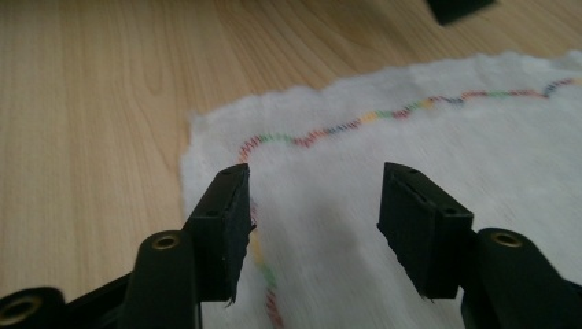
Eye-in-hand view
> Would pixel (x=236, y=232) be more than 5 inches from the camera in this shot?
No.
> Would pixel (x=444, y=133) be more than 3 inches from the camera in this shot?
Yes.
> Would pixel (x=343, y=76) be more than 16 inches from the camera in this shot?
No.
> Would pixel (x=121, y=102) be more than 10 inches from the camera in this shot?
No.
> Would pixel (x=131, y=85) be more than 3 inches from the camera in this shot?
Yes.
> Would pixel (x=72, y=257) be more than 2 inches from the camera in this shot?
Yes.
